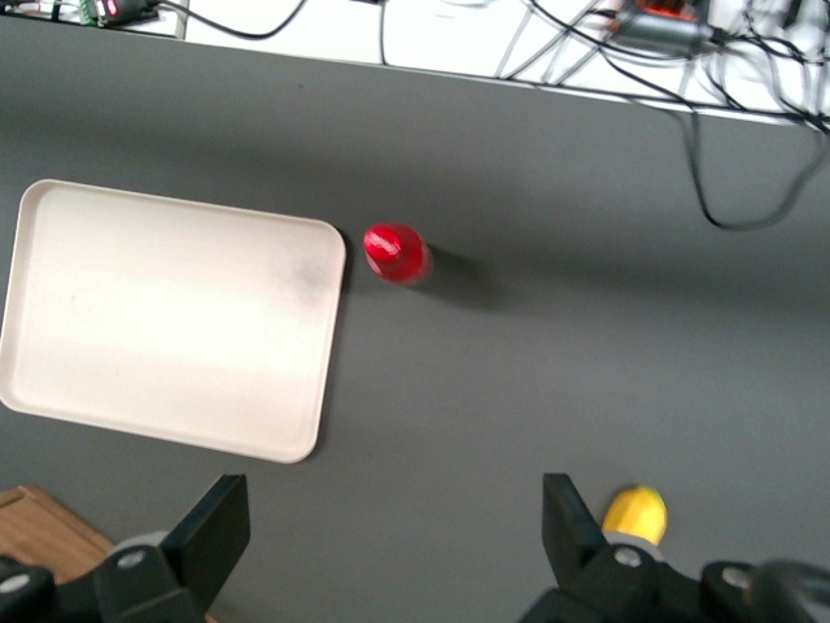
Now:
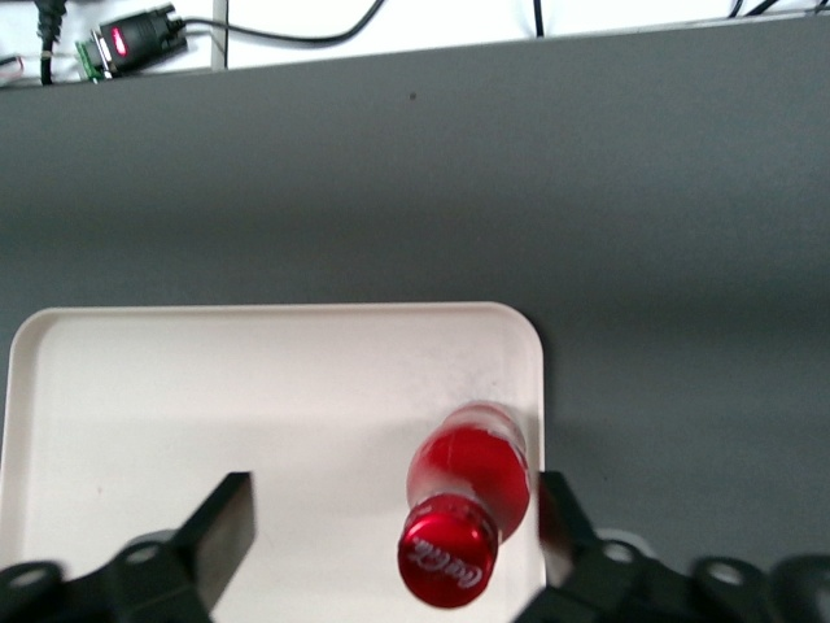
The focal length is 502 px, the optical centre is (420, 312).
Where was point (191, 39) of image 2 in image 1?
[162, 12]
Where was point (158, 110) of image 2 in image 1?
[135, 59]
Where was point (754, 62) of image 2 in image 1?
[496, 109]
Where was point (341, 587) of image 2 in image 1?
[214, 371]
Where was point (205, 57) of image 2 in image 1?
[171, 28]
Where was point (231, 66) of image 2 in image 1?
[188, 40]
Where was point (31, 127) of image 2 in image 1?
[42, 51]
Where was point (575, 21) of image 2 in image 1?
[405, 59]
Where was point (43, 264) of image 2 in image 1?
[45, 148]
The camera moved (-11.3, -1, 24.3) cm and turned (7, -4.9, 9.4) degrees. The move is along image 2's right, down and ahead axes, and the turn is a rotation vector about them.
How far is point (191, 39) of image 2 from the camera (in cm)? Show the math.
In image 1: (162, 12)
Lens distortion: small
Without the rotation = (162, 12) rotated by (-7, 4.9, -9.4) degrees = (191, 137)
Shift in y = 137 - 39 = 98 px
Pixels from centre = 137 - 312 = -175 px
Depth = (focal length · move down - pixels from centre · move ahead) / shift = (502 · (-1) - (-175) · 24.3) / 98 = (-502 - (-4252.5)) / 98 = 3750.5 / 98 = 38.3 cm
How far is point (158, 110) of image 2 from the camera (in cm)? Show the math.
In image 1: (135, 59)
Lens distortion: small
Without the rotation = (135, 59) rotated by (-7, 4.9, -9.4) degrees = (171, 182)
Shift in y = 182 - 110 = 72 px
Pixels from centre = 182 - 312 = -130 px
Depth = (focal length · move down - pixels from centre · move ahead) / shift = (502 · (-1) - (-130) · 24.3) / 72 = (-502 - (-3159)) / 72 = 2657 / 72 = 36.9 cm
